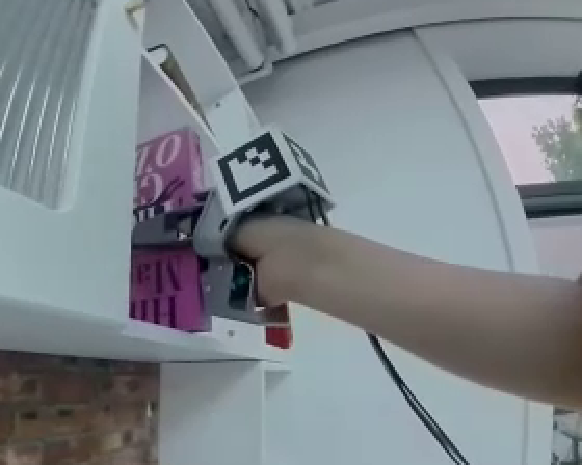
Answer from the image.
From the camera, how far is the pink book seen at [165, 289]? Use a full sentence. From the lens, the pink book seen at [165, 289] is about 0.307 metres away.
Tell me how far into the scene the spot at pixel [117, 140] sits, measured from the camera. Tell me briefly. The spot at pixel [117, 140] sits 0.215 metres from the camera.
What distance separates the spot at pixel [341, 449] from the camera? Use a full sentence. The spot at pixel [341, 449] is at a depth of 0.961 metres.
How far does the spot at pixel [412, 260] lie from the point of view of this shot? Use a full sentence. Seen from the camera, the spot at pixel [412, 260] lies at a depth of 0.252 metres.
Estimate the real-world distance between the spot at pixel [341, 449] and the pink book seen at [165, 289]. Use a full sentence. The vector from the spot at pixel [341, 449] to the pink book seen at [165, 289] has a length of 0.989 metres.
